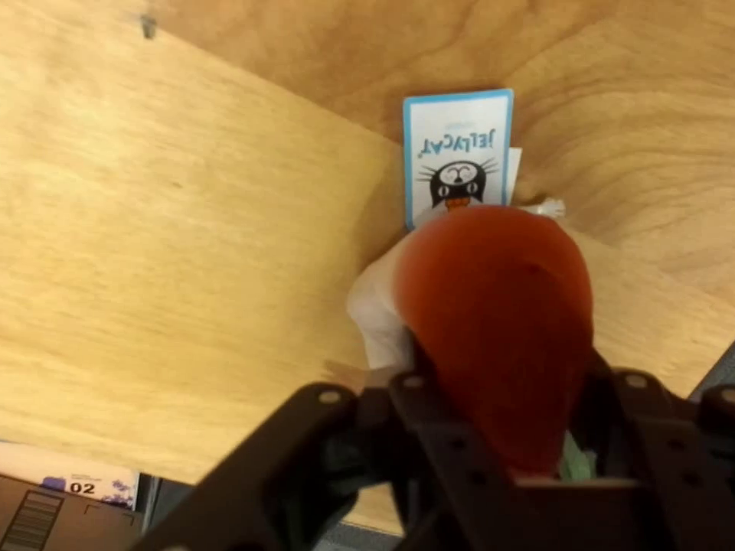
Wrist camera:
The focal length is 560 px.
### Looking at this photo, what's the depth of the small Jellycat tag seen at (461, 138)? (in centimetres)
It's roughly 16 centimetres from the lens.

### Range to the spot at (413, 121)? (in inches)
I'd say 6 inches.

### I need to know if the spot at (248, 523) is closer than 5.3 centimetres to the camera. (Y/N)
N

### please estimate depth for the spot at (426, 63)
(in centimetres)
16 centimetres, roughly.

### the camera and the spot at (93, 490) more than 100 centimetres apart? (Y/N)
N

